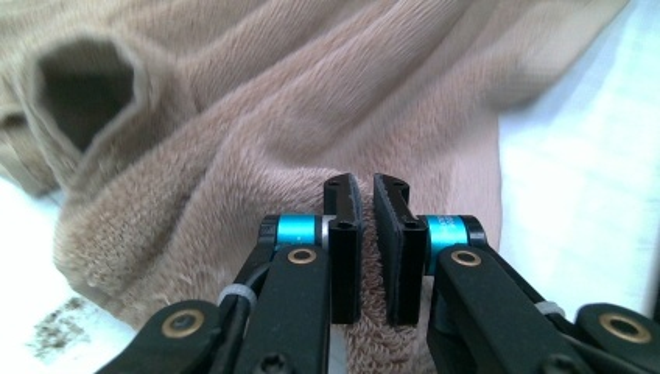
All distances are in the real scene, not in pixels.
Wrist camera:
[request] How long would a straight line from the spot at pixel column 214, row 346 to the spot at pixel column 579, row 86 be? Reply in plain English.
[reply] Measured point to point, the spot at pixel column 214, row 346 and the spot at pixel column 579, row 86 are 19.8 cm apart.
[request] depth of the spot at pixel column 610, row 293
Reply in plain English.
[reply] The z-distance from the camera to the spot at pixel column 610, row 293 is 11.7 cm.
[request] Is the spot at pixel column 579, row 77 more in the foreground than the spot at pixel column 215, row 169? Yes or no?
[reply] No.
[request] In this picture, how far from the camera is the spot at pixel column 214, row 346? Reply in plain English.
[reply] The image puts the spot at pixel column 214, row 346 at a depth of 5.2 cm.
